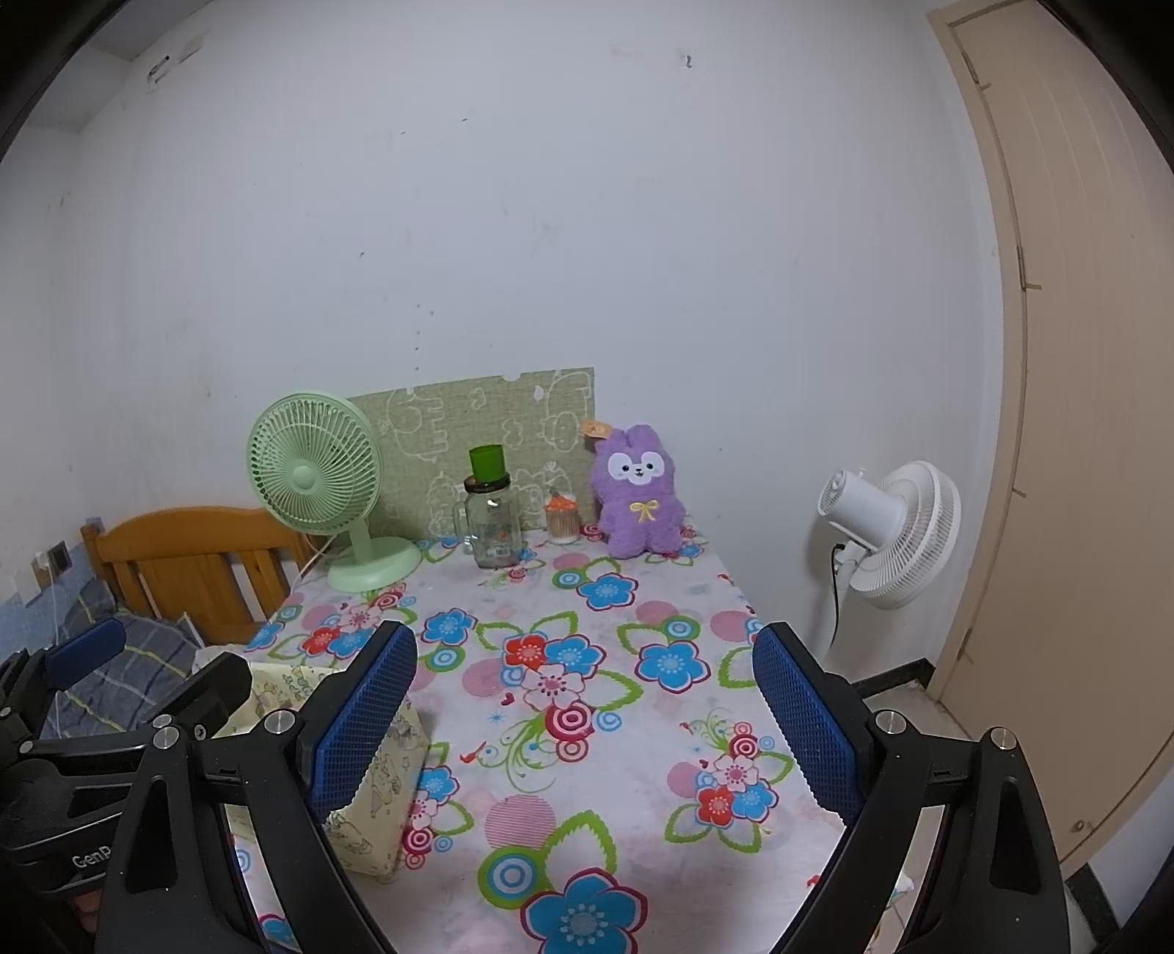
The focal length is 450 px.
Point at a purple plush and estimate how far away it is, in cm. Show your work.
Location: (640, 494)
Opposite edges: (594, 494), (674, 481)
Size in the image = √((674 − 594)² + (494 − 481)²) = 81 px
Actual size ≈ 13.2 cm
Distance from the camera = focal length × actual size ÷ size in the image = 450 × 13.2 ÷ 81 = 73.3 cm
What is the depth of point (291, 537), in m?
0.77
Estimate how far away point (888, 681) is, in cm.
112.6
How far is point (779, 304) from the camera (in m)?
0.72
